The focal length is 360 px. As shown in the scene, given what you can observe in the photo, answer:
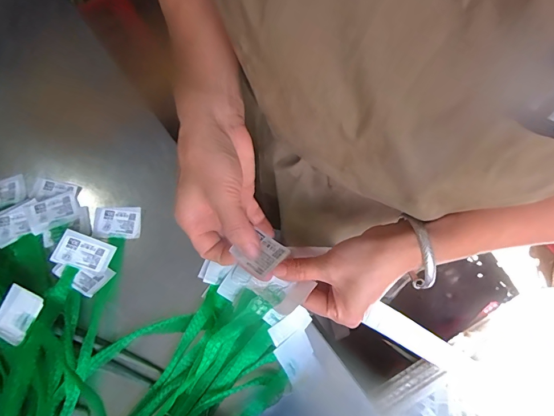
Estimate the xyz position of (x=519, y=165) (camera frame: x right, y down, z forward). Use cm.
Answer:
(13.3, -2.3, 18.9)

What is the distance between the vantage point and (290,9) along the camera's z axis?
0.204 metres

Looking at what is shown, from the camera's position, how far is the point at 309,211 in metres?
0.407

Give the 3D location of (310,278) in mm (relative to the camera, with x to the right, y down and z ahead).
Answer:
(30, 61, 312)

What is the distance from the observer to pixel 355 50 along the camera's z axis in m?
0.203

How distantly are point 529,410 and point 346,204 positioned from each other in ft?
2.974

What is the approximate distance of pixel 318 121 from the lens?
0.832ft

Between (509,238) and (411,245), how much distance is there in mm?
79

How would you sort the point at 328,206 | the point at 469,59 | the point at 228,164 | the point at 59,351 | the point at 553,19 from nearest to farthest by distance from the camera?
the point at 553,19
the point at 469,59
the point at 228,164
the point at 328,206
the point at 59,351

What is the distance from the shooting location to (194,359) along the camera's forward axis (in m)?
0.432

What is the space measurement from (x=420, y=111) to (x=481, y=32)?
0.160 ft

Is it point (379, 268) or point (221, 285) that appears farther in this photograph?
point (221, 285)

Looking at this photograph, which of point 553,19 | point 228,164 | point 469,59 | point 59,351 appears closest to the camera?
point 553,19

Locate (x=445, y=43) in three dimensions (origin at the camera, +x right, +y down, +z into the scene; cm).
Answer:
(8.6, -8.3, 17.6)

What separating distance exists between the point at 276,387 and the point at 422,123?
1.076 ft

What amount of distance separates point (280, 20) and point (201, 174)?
0.380 ft

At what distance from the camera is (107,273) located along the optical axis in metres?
0.466

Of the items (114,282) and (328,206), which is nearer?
(328,206)

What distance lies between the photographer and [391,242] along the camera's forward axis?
28.4cm

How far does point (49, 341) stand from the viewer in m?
0.427

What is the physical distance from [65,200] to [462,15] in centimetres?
50.0

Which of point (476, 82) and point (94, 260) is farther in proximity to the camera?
point (94, 260)

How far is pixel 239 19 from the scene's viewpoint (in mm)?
233
